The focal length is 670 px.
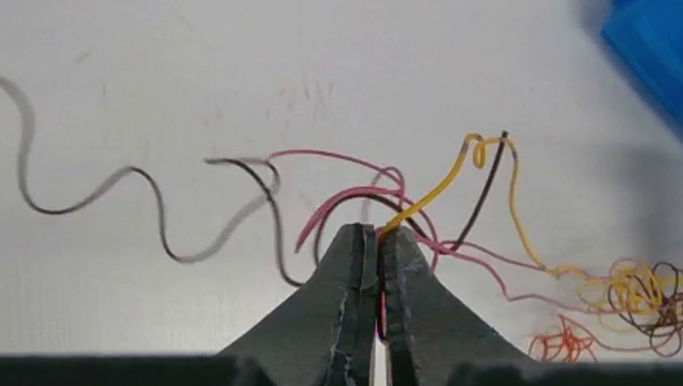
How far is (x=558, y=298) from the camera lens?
1.937 ft

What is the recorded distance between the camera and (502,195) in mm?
586

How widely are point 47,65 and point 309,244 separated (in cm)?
22.2

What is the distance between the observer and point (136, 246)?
1.530 ft

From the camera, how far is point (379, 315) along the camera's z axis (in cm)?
9.5

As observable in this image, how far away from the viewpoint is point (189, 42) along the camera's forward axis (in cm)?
49.9

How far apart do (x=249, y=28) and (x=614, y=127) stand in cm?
37.3

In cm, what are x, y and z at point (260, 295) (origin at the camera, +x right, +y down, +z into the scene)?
(-5.9, 7.3, 49.3)

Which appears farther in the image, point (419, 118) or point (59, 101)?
point (419, 118)

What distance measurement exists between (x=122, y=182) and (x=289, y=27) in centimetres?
17.7

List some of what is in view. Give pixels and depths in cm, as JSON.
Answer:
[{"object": "knot", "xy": [652, 292], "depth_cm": 63.4}]

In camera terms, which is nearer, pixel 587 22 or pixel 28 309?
pixel 28 309

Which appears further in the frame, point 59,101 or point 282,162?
point 282,162

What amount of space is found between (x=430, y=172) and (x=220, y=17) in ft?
0.689

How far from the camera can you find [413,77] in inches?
22.39

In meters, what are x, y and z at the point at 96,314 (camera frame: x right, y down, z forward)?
(-0.160, 0.078, 0.452)

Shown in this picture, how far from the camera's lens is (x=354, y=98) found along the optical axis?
0.545m

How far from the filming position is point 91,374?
0.109 ft
